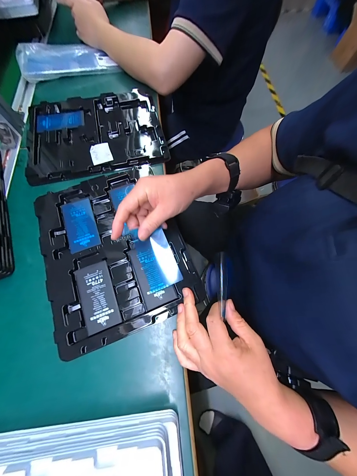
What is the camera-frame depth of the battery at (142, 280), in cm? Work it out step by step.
Edges: (132, 248), (152, 310)
Actual span across the line of sight ≈ 10.3 cm
Span in pixels = √((152 - 132)² + (310 - 248)²) = 65 px
Focal length ≈ 170 px
Distance = focal length · actual span / span in pixels = 170 · 10.3 / 65 = 26.9 cm
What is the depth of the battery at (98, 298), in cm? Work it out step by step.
Edges: (88, 265), (105, 329)
Actual span across the line of sight ≈ 9.9 cm
Span in pixels = √((105 - 88)² + (329 - 265)²) = 66 px
Distance = focal length · actual span / span in pixels = 170 · 9.9 / 66 = 25.5 cm
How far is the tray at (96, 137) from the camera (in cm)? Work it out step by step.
Edges: (27, 148), (160, 123)
Actual span across the line of sight ≈ 29.1 cm
Span in pixels = √((160 - 27)² + (148 - 123)²) = 135 px
Distance = focal length · actual span / span in pixels = 170 · 29.1 / 135 = 36.6 cm
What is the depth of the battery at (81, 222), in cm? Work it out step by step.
Edges: (73, 202), (86, 249)
Actual span across the line of sight ≈ 8.6 cm
Span in pixels = √((86 - 73)² + (249 - 202)²) = 49 px
Distance = focal length · actual span / span in pixels = 170 · 8.6 / 49 = 29.8 cm
